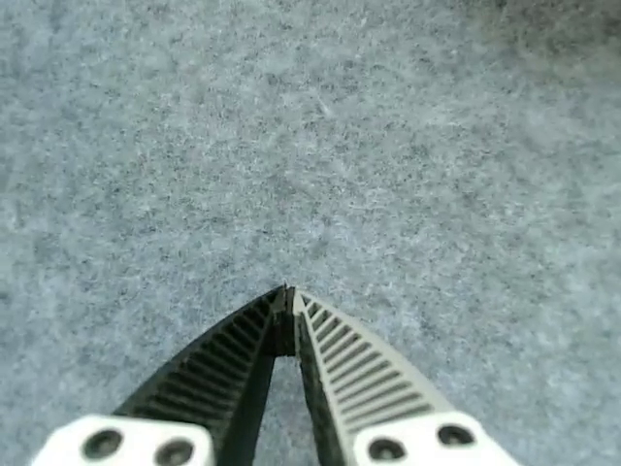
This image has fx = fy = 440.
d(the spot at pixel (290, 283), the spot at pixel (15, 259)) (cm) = 9.0
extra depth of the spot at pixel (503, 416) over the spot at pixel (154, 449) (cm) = 6.0
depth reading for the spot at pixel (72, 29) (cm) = 14.6
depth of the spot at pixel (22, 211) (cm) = 14.3
